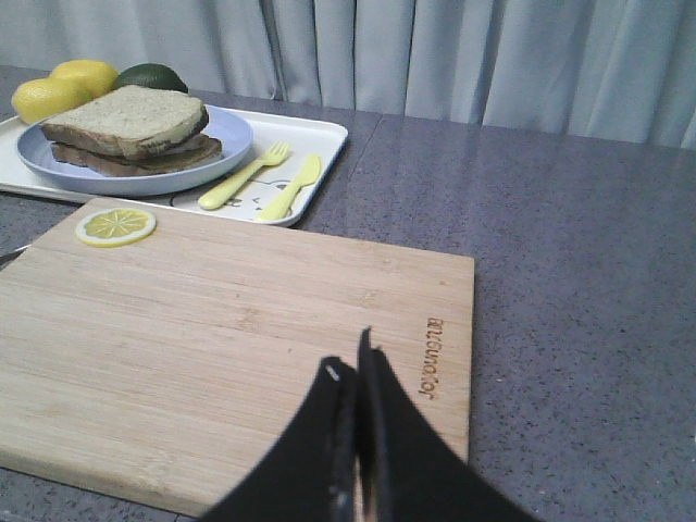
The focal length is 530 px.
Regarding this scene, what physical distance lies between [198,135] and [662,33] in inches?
21.75

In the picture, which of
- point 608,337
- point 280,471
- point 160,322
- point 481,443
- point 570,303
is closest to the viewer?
point 280,471

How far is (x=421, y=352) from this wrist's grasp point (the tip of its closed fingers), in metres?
0.22

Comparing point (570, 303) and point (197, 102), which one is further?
point (197, 102)

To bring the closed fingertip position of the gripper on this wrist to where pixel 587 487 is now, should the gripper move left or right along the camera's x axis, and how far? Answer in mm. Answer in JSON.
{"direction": "right", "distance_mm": 121}

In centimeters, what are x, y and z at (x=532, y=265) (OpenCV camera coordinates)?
(15.7, 1.5, 44.9)

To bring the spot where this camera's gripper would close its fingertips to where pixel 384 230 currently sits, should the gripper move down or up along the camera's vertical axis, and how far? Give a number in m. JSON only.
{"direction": "up", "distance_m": 0.049}

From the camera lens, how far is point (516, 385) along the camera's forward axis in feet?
1.09

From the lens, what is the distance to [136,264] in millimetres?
390

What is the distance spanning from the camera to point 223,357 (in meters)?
0.32

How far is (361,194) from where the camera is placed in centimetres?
54.5

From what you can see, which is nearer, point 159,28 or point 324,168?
point 324,168

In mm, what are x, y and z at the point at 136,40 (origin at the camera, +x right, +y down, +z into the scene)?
(-306, -305, 794)

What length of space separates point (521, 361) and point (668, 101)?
515 millimetres

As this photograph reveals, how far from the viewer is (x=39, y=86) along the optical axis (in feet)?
2.00

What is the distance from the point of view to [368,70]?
2.432 feet

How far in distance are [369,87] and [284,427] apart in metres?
0.58

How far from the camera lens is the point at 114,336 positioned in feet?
1.07

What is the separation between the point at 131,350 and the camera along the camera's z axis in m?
0.32

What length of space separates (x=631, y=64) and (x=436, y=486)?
735 mm

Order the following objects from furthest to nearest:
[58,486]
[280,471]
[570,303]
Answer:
1. [570,303]
2. [58,486]
3. [280,471]

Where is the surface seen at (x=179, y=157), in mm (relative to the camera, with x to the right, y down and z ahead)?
(-160, -89, 523)

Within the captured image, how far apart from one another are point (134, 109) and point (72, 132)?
0.202 ft

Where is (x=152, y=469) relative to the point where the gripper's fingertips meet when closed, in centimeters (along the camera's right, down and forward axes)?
(-9.3, 7.2, 13.8)

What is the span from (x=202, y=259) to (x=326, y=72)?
0.45m

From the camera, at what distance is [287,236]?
0.43 m

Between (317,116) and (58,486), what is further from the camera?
(317,116)
